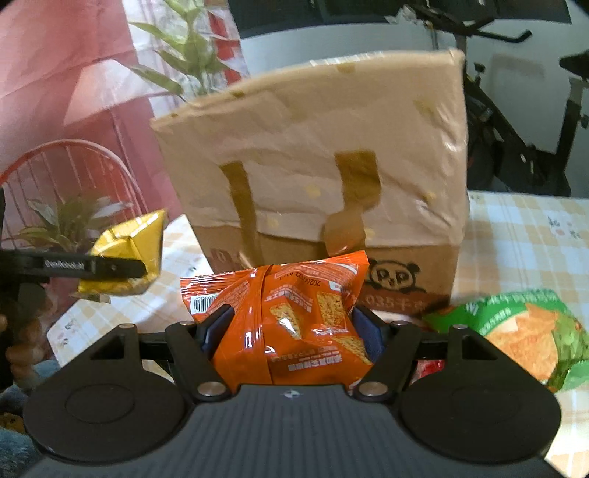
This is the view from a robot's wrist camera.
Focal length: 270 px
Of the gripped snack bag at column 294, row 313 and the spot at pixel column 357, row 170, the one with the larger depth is the spot at pixel column 357, row 170.
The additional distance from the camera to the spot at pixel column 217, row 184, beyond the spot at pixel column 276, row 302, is 13.4 cm.
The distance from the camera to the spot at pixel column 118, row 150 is 48.3 cm.
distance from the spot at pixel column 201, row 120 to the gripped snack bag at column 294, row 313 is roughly 18.5 cm
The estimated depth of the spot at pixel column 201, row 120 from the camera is 21.0 cm.
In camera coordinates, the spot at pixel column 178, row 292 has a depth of 35.5 cm.
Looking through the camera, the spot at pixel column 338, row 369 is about 9.8 cm away.
